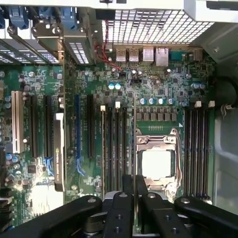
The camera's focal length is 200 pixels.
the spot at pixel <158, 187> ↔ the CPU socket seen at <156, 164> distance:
3.5cm
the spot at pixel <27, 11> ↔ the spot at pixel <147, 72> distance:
17.3cm
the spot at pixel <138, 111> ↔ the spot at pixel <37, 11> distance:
17.7cm
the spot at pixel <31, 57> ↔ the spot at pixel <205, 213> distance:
24.6cm
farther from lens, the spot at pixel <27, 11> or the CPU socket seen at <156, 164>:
The CPU socket seen at <156, 164>
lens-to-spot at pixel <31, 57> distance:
24.3cm
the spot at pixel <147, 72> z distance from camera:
28.7cm
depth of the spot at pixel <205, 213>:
8.9cm
